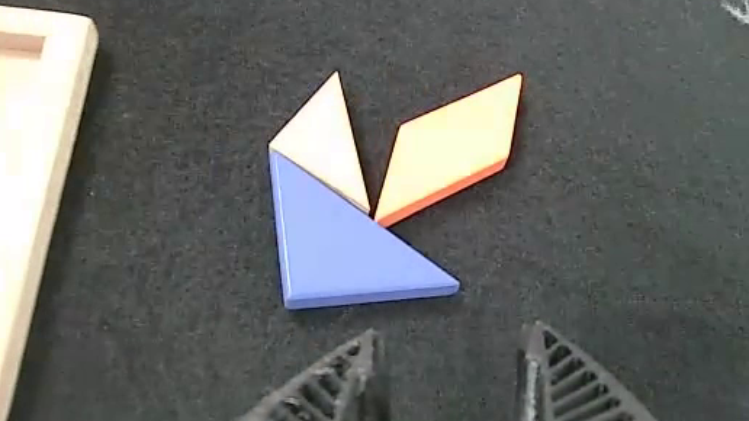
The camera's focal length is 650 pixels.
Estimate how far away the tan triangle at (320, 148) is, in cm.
19.5
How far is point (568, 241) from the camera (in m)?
0.205
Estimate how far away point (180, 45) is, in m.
0.207
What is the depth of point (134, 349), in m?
0.164
